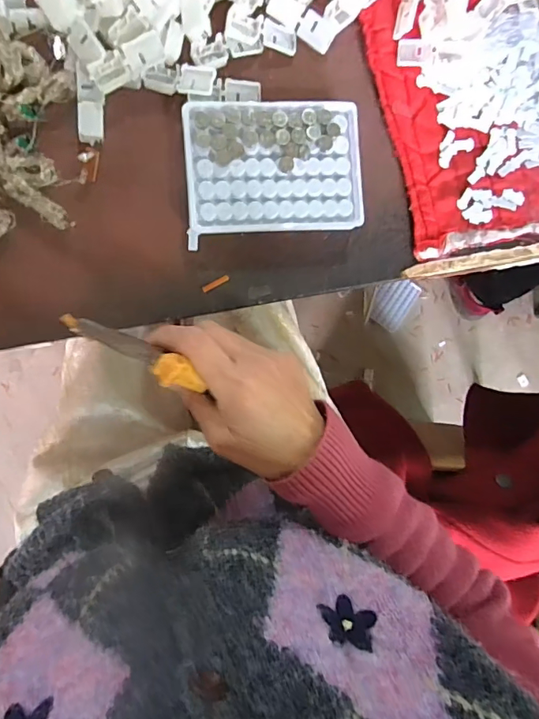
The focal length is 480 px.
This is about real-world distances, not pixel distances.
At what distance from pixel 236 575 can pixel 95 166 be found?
299 mm

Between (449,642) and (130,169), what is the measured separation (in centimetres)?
37.0

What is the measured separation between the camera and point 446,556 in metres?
0.344

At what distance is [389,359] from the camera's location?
1154mm

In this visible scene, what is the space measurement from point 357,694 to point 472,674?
0.188 ft

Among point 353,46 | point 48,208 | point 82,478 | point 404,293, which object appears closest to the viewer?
point 48,208

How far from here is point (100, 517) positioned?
1.309 feet

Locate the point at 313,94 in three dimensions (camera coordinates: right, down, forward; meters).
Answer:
(0.035, -0.213, 0.381)

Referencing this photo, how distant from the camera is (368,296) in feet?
3.675

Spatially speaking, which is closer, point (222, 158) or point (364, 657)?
point (364, 657)

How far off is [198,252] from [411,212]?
177 mm

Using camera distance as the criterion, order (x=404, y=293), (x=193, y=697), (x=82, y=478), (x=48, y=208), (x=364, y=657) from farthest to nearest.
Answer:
(x=404, y=293) > (x=82, y=478) > (x=48, y=208) > (x=364, y=657) > (x=193, y=697)

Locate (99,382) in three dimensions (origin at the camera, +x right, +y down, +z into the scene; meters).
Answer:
(-0.173, 0.024, 0.482)

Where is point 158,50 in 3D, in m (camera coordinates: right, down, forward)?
(-0.080, -0.222, 0.339)

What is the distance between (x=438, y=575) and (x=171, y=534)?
0.690ft

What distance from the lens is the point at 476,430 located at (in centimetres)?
68.2

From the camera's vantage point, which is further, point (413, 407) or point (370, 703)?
point (413, 407)

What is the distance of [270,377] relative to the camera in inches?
11.79

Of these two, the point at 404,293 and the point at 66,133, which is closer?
the point at 66,133

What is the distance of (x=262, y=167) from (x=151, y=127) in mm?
91

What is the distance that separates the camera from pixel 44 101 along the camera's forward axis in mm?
337

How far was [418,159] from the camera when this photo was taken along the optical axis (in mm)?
386

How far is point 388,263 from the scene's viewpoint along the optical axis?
15.34 inches
